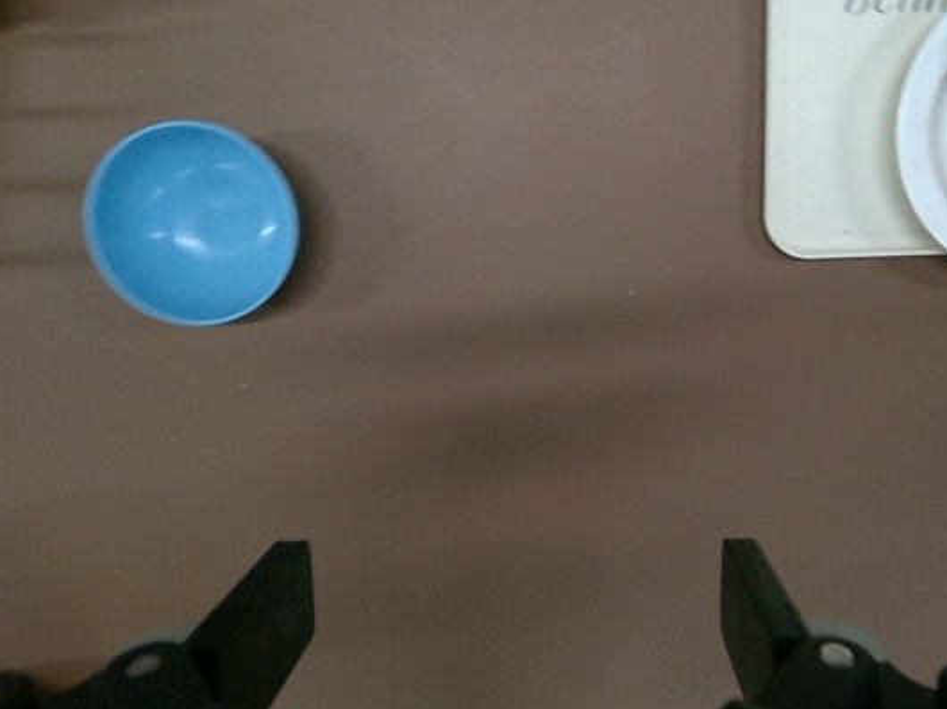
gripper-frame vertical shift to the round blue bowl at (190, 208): up by 3.7 inches
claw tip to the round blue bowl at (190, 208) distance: 16.9 inches
